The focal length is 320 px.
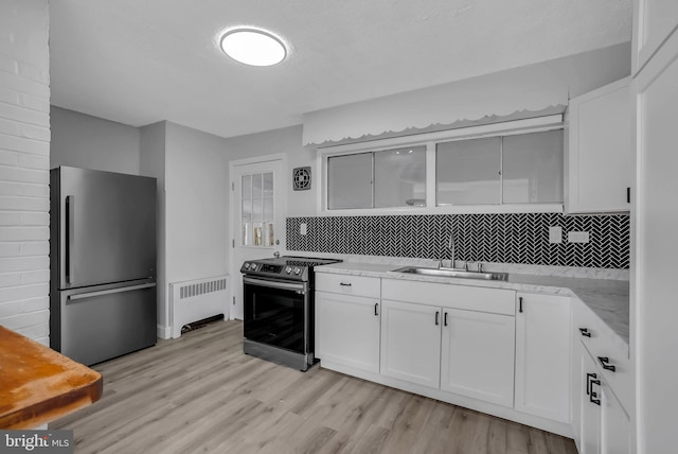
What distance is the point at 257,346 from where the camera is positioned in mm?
3000

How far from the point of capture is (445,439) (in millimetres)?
1871

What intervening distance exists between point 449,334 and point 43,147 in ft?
8.39

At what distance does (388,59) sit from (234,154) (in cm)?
262

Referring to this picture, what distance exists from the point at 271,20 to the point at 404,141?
5.02 ft

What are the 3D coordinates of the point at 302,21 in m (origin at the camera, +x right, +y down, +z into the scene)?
(-0.21, -1.15, 1.78)

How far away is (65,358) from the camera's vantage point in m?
0.88

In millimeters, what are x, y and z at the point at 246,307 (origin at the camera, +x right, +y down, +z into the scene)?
(-905, 781, 3098)

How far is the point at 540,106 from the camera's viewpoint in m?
2.20

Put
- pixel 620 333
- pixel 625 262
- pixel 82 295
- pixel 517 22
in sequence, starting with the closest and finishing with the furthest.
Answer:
pixel 620 333
pixel 517 22
pixel 625 262
pixel 82 295

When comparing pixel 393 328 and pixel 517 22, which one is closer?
pixel 517 22

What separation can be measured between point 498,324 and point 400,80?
1900 mm

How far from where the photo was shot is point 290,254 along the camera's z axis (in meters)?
3.66

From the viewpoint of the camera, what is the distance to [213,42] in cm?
199

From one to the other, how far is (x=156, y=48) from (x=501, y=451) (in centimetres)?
320

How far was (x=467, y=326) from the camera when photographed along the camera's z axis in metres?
2.14

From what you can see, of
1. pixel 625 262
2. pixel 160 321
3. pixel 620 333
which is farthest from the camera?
pixel 160 321

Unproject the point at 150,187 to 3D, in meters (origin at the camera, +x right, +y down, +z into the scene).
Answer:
(-1.92, -0.40, 3.23)

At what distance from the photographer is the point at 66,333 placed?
8.66 feet

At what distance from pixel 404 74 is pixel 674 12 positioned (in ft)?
6.07

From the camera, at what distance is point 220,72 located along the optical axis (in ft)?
7.84

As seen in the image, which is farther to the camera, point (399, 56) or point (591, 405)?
point (399, 56)
